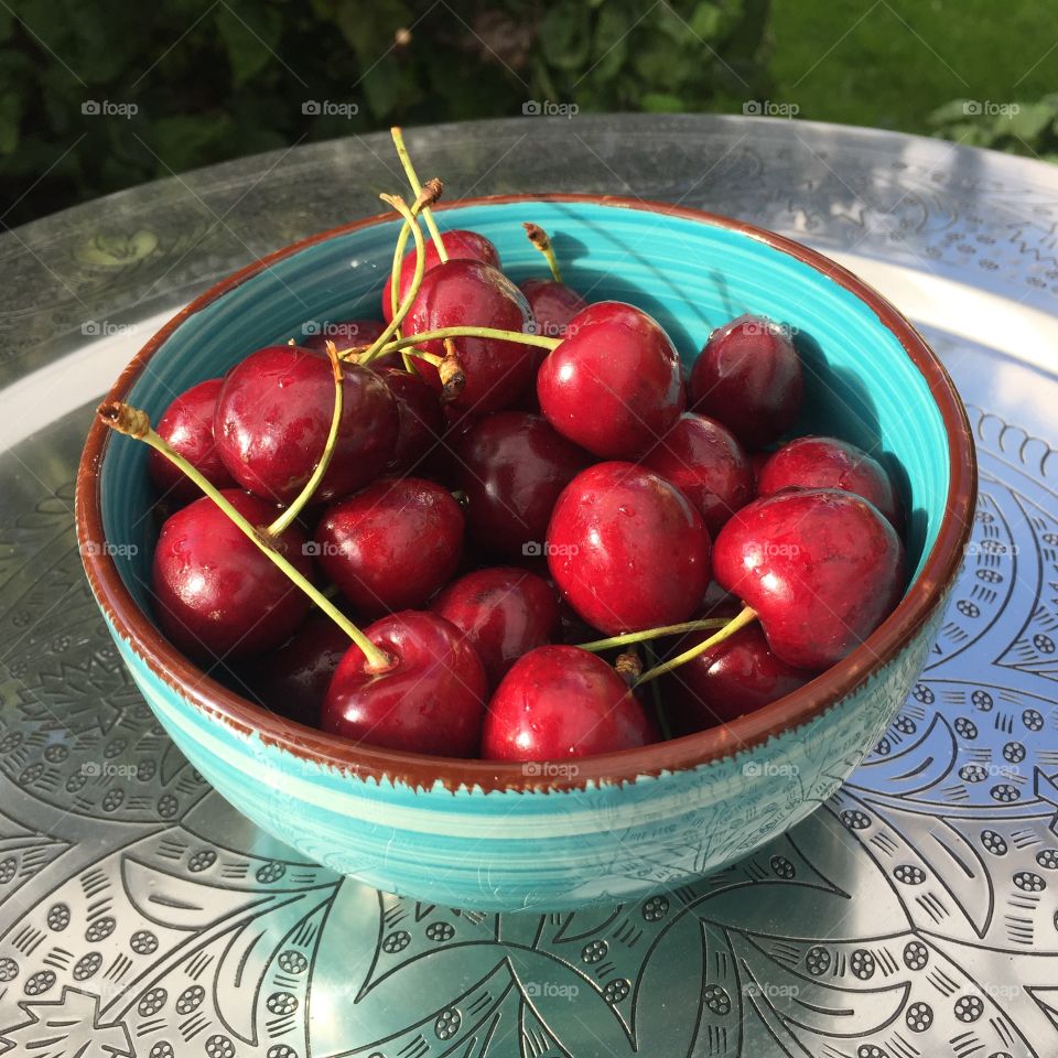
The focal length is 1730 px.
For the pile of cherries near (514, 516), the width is 12.1 cm.
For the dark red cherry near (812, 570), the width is 2.7 cm.
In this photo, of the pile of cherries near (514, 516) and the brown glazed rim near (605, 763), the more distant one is the pile of cherries.
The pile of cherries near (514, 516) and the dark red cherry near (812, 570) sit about 5.5 cm from each other.
